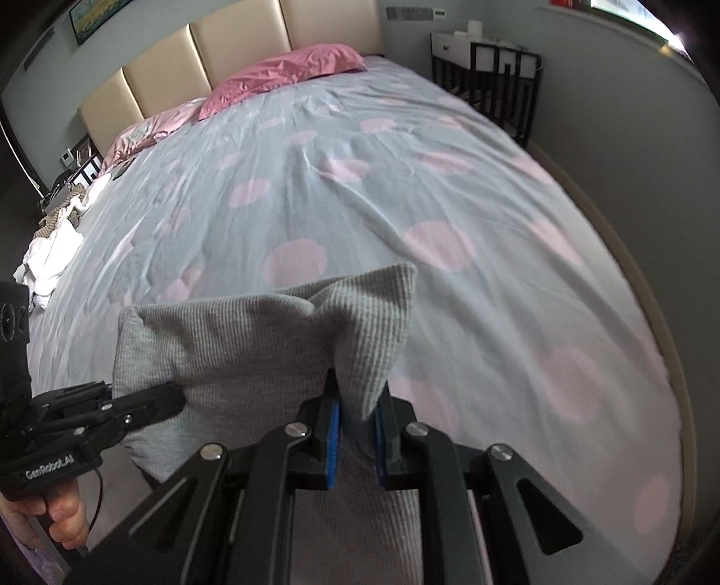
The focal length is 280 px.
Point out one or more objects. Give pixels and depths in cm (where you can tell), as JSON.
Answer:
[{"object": "dark nightstand", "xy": [490, 59]}, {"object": "grey ribbed knit garment", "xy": [252, 341], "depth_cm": 11.3}, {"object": "bed", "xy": [405, 179], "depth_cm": 32.8}]

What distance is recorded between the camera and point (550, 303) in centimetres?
21.3

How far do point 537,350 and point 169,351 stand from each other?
258 mm

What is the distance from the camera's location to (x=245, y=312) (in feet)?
0.39

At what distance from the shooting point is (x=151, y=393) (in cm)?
10.0

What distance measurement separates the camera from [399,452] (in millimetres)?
68

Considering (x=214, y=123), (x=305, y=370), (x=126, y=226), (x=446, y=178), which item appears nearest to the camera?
(x=305, y=370)

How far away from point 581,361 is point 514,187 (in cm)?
23.7

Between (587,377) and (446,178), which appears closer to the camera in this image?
(587,377)

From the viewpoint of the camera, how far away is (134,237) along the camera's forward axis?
15.55 inches

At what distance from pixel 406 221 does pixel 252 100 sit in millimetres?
934

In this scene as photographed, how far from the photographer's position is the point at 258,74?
770 mm

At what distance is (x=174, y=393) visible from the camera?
0.11 m

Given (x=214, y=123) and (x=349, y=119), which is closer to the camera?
(x=349, y=119)

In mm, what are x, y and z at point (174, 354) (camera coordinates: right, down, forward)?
(-92, 26, 115)

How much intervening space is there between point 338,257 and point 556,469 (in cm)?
27.7

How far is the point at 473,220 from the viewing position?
0.905 feet

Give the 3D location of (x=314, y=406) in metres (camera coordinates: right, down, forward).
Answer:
(-0.014, 0.033, 0.084)
